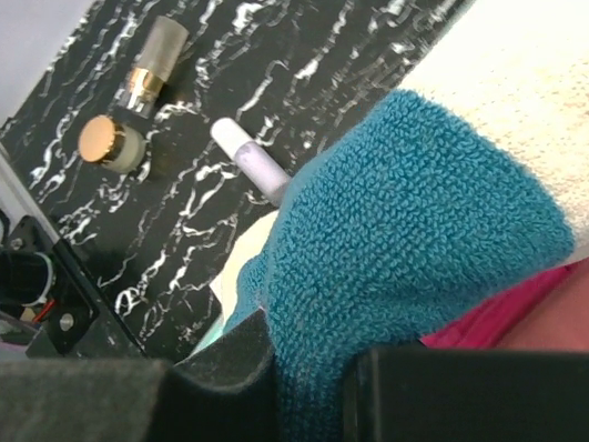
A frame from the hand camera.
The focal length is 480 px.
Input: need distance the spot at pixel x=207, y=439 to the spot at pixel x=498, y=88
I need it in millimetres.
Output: 70
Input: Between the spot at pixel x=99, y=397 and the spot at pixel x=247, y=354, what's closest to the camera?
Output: spot at pixel x=99, y=397
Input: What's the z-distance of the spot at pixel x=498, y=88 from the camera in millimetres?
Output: 78
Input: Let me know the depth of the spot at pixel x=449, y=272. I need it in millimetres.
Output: 75
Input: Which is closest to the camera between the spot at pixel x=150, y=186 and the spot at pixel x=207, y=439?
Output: spot at pixel x=207, y=439
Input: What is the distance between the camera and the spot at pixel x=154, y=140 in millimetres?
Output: 599
